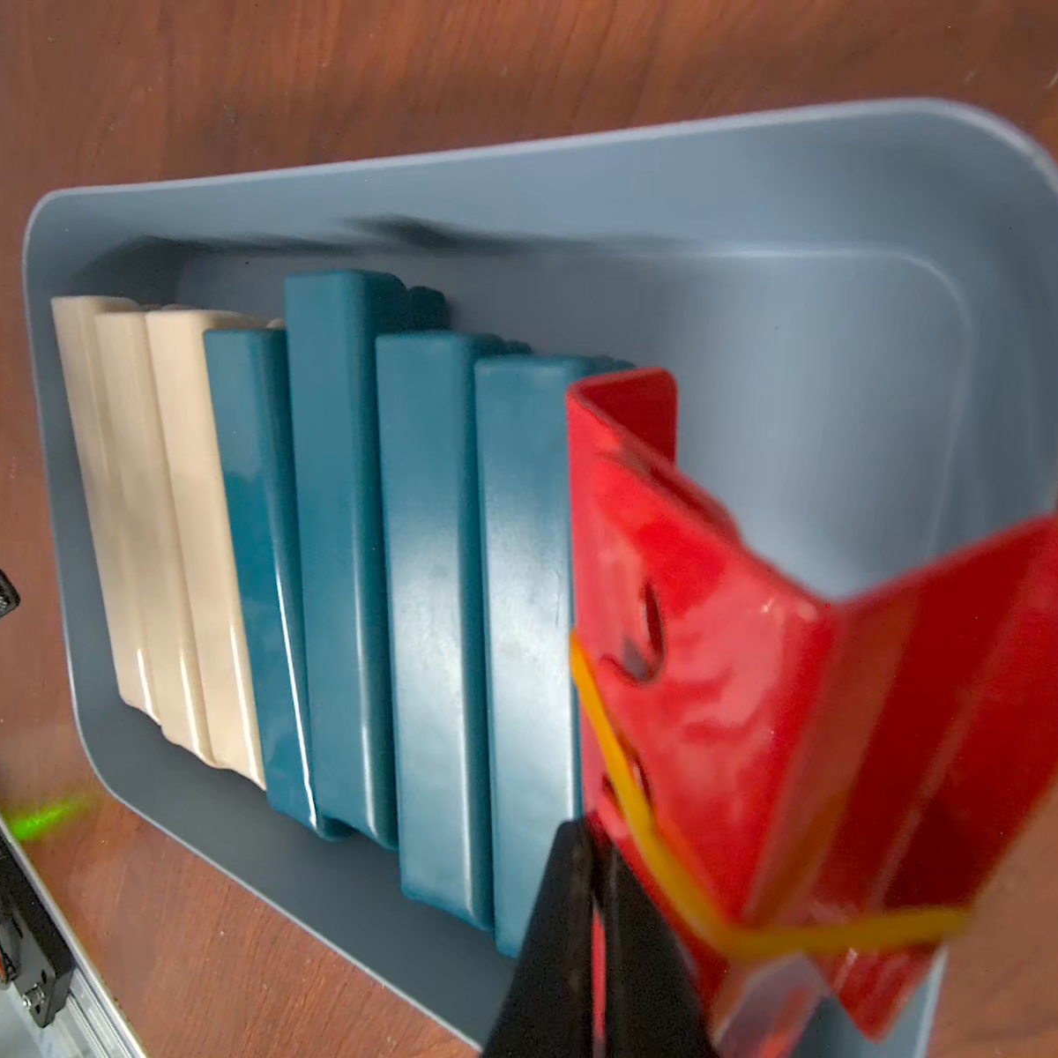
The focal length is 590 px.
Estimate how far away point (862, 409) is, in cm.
12.1
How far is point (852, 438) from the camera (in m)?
0.122
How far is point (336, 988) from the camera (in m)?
0.246
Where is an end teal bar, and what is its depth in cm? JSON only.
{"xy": [430, 468], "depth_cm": 13.0}
